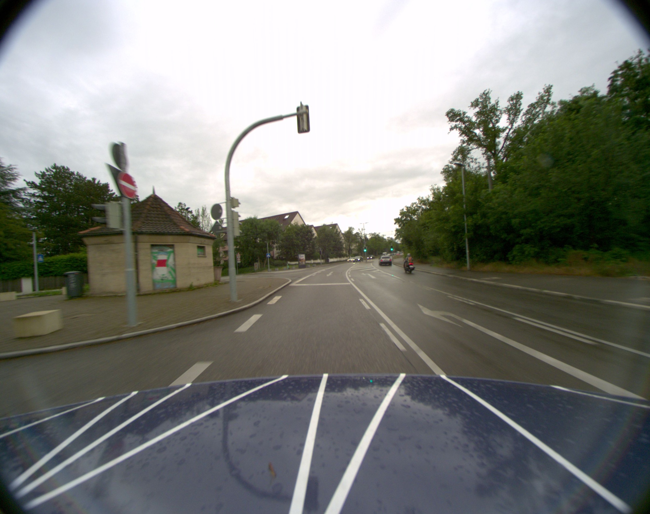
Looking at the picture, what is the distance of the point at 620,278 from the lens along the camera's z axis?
9.19 metres

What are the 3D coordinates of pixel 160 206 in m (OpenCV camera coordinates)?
(-8.21, -2.62, 11.32)

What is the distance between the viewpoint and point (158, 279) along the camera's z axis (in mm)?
9931

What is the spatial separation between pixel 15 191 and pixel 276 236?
32353 mm

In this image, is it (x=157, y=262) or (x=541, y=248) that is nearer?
(x=157, y=262)

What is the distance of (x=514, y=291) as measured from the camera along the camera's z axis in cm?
926

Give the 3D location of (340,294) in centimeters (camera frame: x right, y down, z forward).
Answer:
(64, 156, 1021)

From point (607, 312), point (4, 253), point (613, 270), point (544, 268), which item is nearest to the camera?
point (607, 312)

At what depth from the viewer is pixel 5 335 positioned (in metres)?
5.43

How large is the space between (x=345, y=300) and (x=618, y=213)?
15.0 m

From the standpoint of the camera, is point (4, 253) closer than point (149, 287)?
No

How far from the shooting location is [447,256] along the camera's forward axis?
24.6 metres

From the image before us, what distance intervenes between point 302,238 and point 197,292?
40074 mm

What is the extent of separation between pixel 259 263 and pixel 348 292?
123 ft

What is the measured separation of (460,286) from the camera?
37.5 ft

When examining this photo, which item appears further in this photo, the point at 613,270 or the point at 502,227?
the point at 502,227

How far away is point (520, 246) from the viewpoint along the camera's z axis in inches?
627

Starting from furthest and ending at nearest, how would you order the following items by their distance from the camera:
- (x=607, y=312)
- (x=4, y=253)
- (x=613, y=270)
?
(x=4, y=253)
(x=613, y=270)
(x=607, y=312)

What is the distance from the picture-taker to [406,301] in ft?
26.6

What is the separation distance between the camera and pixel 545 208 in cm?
1441

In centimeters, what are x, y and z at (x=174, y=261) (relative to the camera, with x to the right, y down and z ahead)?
(-676, 10, 1019)

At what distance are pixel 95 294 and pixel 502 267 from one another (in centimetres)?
2206

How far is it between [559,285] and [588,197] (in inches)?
212
